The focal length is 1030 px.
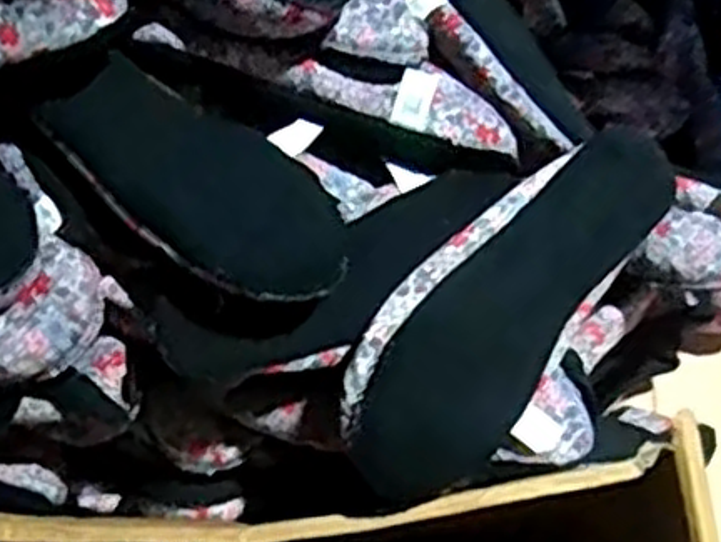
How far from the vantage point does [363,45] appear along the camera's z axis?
61.4 centimetres

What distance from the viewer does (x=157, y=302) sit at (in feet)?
1.85

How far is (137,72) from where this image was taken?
604 mm

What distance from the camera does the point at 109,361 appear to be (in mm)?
589

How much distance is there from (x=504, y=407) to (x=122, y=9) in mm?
308

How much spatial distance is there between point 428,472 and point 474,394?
5.1 cm

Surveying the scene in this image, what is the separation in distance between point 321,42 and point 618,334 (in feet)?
1.17

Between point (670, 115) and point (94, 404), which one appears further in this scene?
point (670, 115)

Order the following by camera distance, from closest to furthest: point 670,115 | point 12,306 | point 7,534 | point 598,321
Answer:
point 12,306, point 7,534, point 598,321, point 670,115

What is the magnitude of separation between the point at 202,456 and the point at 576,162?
0.29m

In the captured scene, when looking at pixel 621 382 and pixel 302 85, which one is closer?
pixel 302 85

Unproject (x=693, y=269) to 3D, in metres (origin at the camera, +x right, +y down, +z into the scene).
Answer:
(0.245, -0.001, 0.758)

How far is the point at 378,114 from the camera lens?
0.63 m

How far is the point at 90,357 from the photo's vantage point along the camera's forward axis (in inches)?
23.05

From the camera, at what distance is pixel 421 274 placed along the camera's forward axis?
1.884 feet

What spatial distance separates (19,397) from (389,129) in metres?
0.27

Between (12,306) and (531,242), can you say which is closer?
(12,306)

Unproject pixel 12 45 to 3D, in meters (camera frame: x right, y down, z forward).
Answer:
(-0.189, -0.122, 0.560)

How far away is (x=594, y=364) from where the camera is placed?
2.637 feet

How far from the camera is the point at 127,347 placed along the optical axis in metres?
0.59

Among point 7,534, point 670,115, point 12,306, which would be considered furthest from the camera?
point 670,115

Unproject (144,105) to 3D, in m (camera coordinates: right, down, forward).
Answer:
(-0.127, -0.097, 0.604)

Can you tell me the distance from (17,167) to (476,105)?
0.28m
